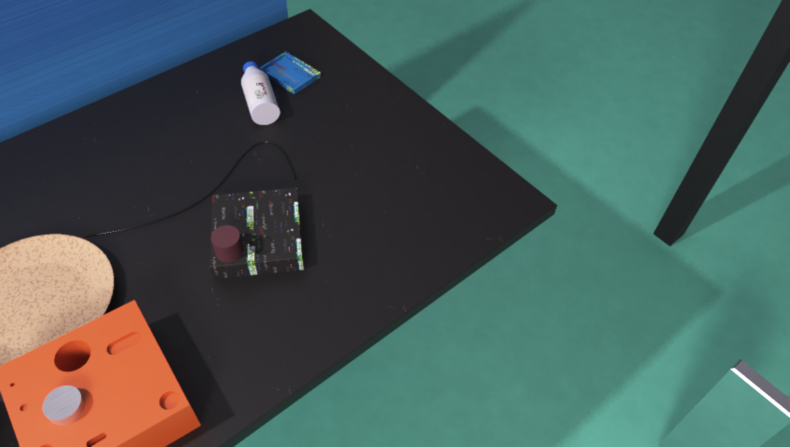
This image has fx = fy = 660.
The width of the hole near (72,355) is 4.7 centimetres.
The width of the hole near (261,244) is 4.0 centimetres.
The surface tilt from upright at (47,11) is 0 degrees.
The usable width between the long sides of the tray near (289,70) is 6.7 centimetres.
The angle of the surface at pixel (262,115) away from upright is 0 degrees.
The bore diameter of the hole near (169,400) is 2.6 centimetres.
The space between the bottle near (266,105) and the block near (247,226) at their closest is 19.6 centimetres.
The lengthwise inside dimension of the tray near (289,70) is 9.5 centimetres.
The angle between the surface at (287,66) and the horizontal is 0 degrees.
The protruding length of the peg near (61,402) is 1.6 centimetres.
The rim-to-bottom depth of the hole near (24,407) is 0.5 centimetres.
